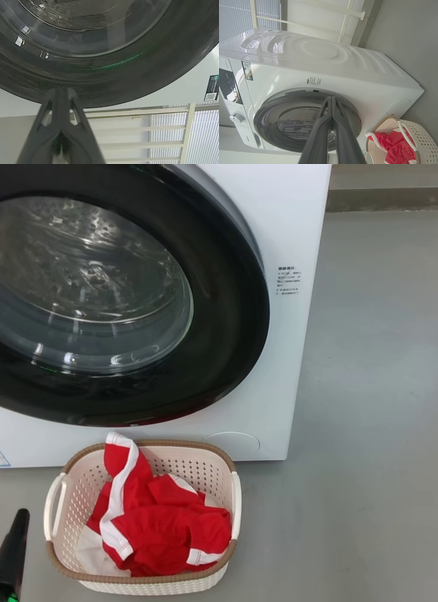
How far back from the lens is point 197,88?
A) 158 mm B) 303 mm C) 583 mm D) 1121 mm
C
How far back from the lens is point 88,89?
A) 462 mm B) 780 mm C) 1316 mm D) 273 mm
A
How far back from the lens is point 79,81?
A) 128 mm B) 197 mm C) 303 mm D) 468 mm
D
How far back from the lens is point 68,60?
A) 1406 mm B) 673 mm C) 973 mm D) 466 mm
D
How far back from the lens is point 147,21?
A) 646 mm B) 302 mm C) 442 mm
C
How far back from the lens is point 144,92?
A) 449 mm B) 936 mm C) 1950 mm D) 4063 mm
A
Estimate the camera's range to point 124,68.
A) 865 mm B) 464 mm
B
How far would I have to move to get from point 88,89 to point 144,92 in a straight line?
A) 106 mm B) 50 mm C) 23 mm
A
